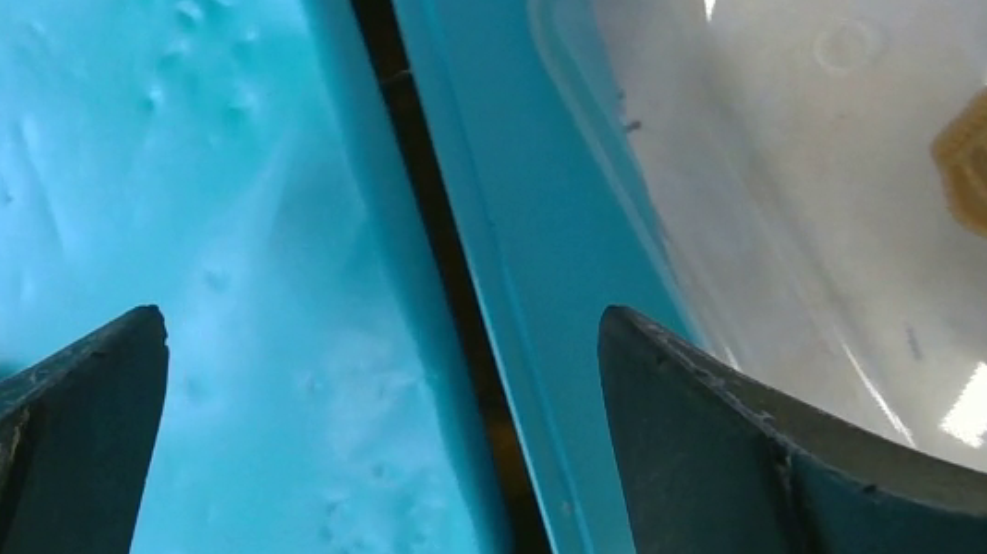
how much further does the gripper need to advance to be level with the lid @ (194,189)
approximately 41 millimeters
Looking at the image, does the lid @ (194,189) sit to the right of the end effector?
no
